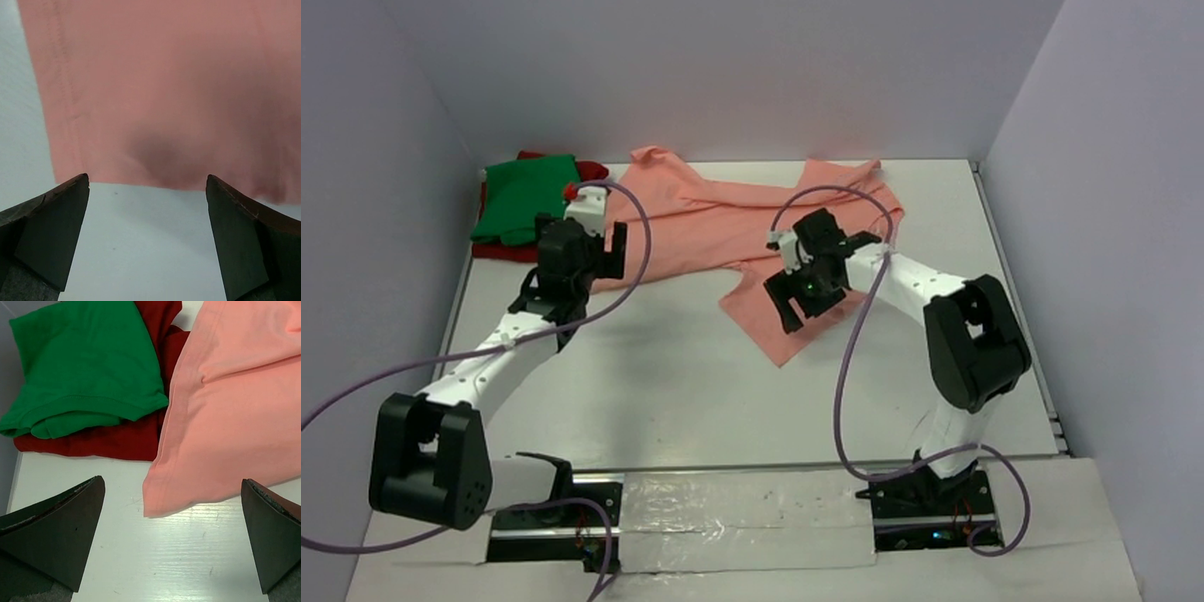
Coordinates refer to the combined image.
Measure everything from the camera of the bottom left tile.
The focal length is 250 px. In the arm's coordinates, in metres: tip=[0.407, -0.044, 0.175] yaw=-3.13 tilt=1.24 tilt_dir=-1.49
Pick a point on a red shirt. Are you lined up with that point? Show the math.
Red shirt: at (107, 442)
Where the gripper would land if lowered vertically: (205, 513)
Offset right in the picture ≈ -0.129 m
Offset up in the picture ≈ 0.092 m
Picture right, in the arm's axes = (cos(yaw), sin(yaw)) = (cos(-3.13), sin(-3.13)) = (-1.000, -0.012)
Picture up, in the arm's axes = (-sin(yaw), cos(yaw)) = (0.012, -1.000)
Move = offset right * picture right + offset up * picture up = -0.129 * (-1.000, -0.012) + 0.092 * (0.012, -1.000) = (0.130, -0.090) m
New position = tip + move = (0.407, -0.044) + (0.130, -0.090) = (0.537, -0.134) m
Distance to move = sqrt(0.130^2 + (-0.090)^2) = 0.158 m
Lined up (within 0.02 m)? 0.158 >= 0.02, so no
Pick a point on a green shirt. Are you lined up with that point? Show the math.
Green shirt: at (82, 363)
Where the gripper would land if lowered vertically: (205, 513)
Offset right in the picture ≈ -0.158 m
Offset up in the picture ≈ 0.195 m
Picture right, in the arm's axes = (cos(yaw), sin(yaw)) = (cos(-3.13), sin(-3.13)) = (-1.000, -0.012)
Picture up, in the arm's axes = (-sin(yaw), cos(yaw)) = (0.012, -1.000)
Move = offset right * picture right + offset up * picture up = -0.158 * (-1.000, -0.012) + 0.195 * (0.012, -1.000) = (0.160, -0.193) m
New position = tip + move = (0.407, -0.044) + (0.160, -0.193) = (0.567, -0.237) m
Distance to move = sqrt(0.160^2 + (-0.193)^2) = 0.251 m
Lined up (within 0.02 m)? 0.251 >= 0.02, so no
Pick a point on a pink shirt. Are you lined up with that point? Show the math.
Pink shirt: at (270, 407)
Where the gripper would land if lowered vertically: (205, 513)
Offset right in the picture ≈ 0.089 m
Offset up in the picture ≈ 0.131 m
Picture right, in the arm's axes = (cos(yaw), sin(yaw)) = (cos(-3.13), sin(-3.13)) = (-1.000, -0.012)
Picture up, in the arm's axes = (-sin(yaw), cos(yaw)) = (0.012, -1.000)
Move = offset right * picture right + offset up * picture up = 0.089 * (-1.000, -0.012) + 0.131 * (0.012, -1.000) = (-0.087, -0.132) m
New position = tip + move = (0.407, -0.044) + (-0.087, -0.132) = (0.320, -0.176) m
Distance to move = sqrt((-0.087)^2 + (-0.132)^2) = 0.158 m
Lined up (within 0.02 m)? 0.158 >= 0.02, so no
